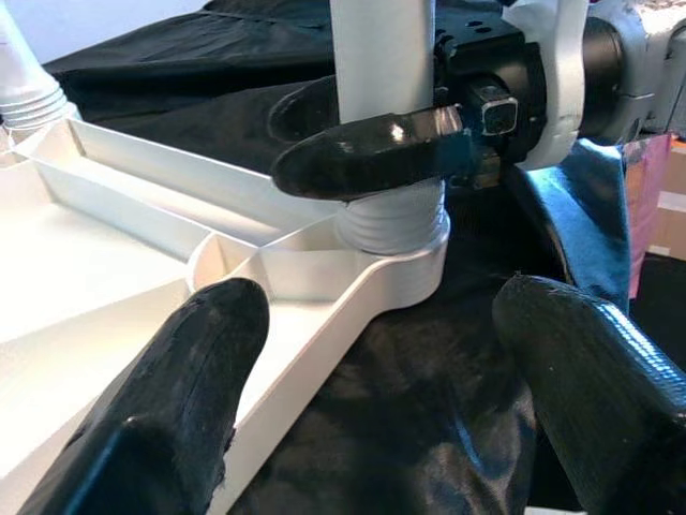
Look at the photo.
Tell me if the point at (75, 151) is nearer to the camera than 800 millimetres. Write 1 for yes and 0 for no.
1

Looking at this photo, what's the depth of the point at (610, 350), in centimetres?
Approx. 6.6 centimetres.

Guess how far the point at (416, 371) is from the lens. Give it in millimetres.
Approx. 198 millimetres.

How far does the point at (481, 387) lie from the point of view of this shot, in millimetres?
Approx. 188 millimetres.

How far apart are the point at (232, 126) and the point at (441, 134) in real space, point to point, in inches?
Approx. 10.6 inches.

